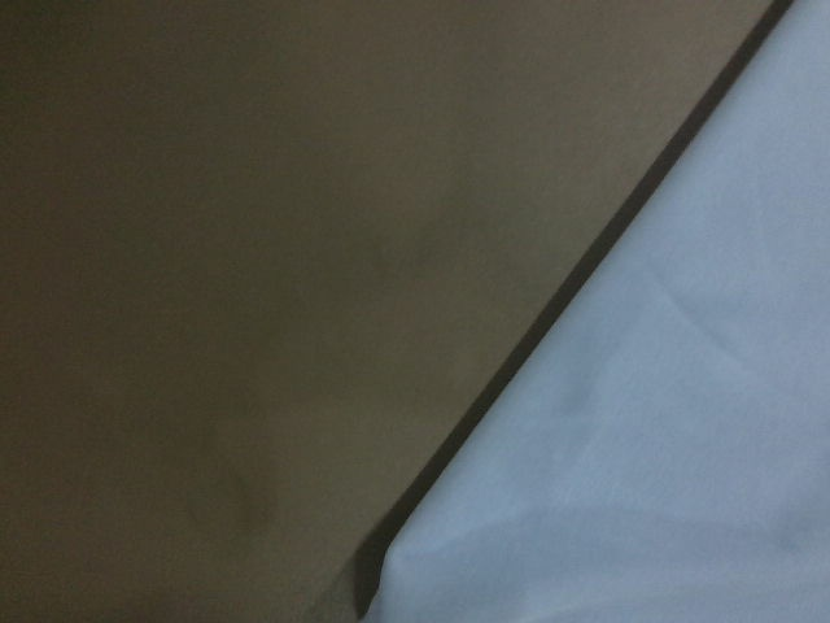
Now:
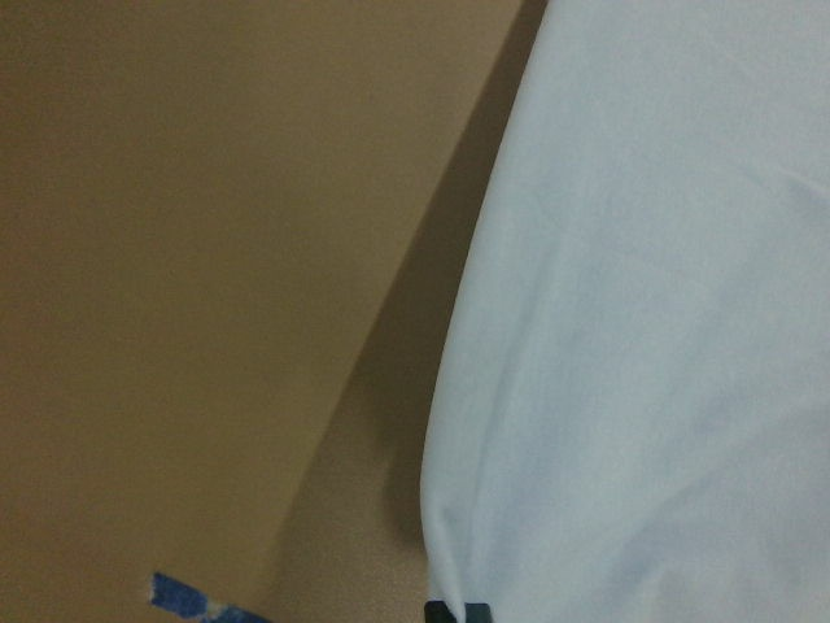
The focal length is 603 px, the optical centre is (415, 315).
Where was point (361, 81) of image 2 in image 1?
[455, 184]
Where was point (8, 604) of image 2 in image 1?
out of view
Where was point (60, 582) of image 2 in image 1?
out of view
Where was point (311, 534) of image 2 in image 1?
out of view
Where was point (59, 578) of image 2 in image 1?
out of view
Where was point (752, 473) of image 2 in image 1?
out of view
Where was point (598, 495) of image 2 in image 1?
out of view
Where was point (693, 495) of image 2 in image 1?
out of view
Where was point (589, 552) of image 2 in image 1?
out of view
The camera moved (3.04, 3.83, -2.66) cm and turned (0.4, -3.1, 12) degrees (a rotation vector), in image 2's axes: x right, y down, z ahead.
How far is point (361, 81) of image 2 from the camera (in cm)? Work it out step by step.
Same point in image 1: (455, 184)
Lens distortion: small
With the camera's turn undone = (455, 184) rotated by (-0.4, 3.1, -12) degrees = (460, 179)
Shift in x = 460 - 361 = 99 px
Pixels from centre = 460 - 415 = 45 px
Depth = (focal length * move right - pixels from centre * move ahead) / shift = (603 * 3.04 - 45 * (-2.66)) / 99 = (1833.12 - (-119.7)) / 99 = 1952.82 / 99 = 19.7 cm
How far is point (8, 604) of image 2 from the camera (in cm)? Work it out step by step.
Same point in image 1: out of view, so can't triangulate
Depth ≈ 18.8 cm
